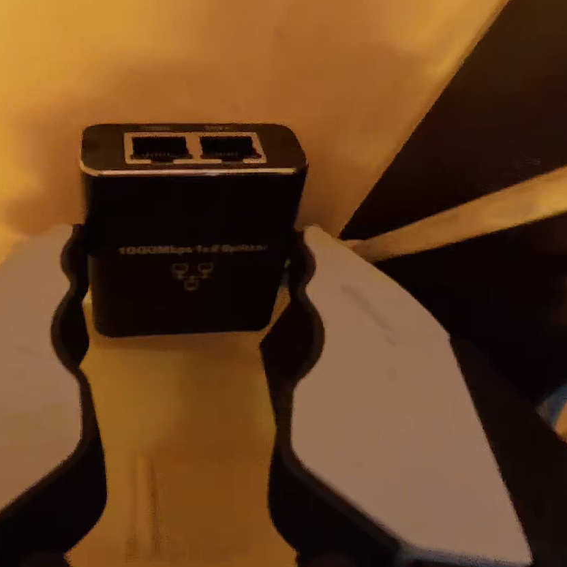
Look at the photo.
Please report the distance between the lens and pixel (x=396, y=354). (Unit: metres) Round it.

0.09 metres.

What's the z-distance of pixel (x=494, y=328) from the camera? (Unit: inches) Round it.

5 inches.

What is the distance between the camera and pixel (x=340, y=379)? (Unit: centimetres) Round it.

9 centimetres.

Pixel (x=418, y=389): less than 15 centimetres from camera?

Yep.

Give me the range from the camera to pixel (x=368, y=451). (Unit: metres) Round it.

0.08 metres.

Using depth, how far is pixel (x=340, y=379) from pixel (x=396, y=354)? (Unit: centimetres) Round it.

1 centimetre.

